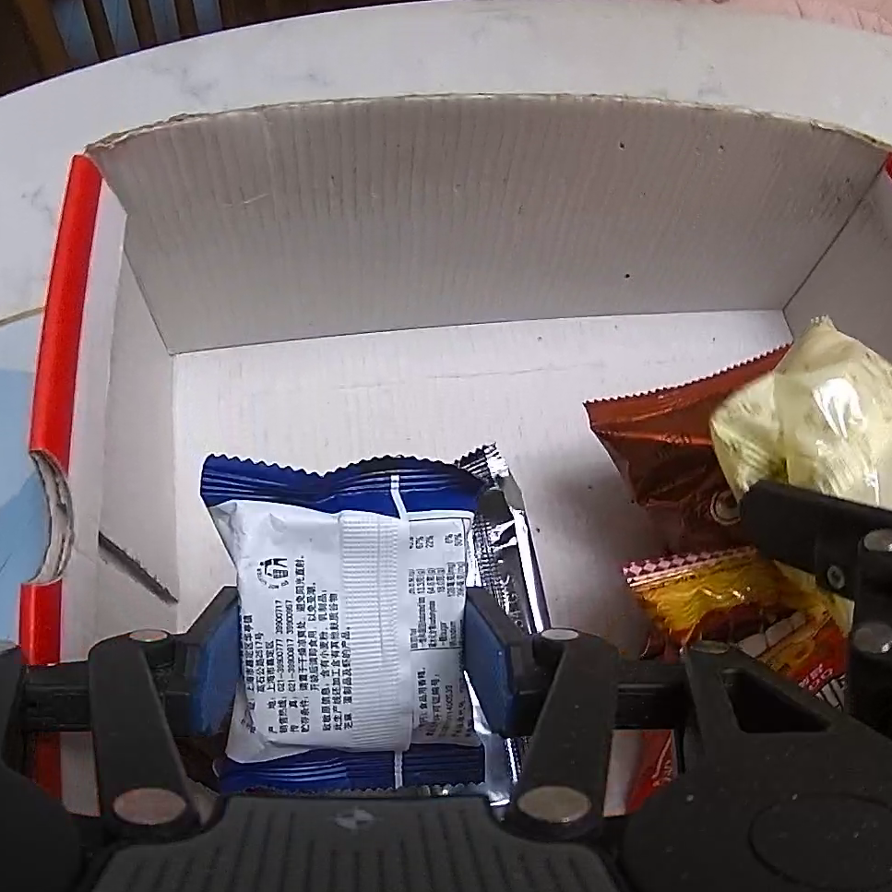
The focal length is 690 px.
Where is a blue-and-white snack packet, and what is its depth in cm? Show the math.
Pixel: (352, 562)
Endpoints: (340, 748), (342, 469)
Apparent span = √((342 - 340)² + (748 - 469)²) = 279 px
True span ≈ 6.1 cm
Distance = focal length · true span / apparent span = 690 · 6.1 / 279 = 15.1 cm
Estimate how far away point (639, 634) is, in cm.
21.5
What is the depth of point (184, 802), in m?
0.060
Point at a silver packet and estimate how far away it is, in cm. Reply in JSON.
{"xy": [501, 549], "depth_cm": 21.0}
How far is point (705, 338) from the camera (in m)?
0.266
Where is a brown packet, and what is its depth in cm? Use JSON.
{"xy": [655, 436], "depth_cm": 18.6}
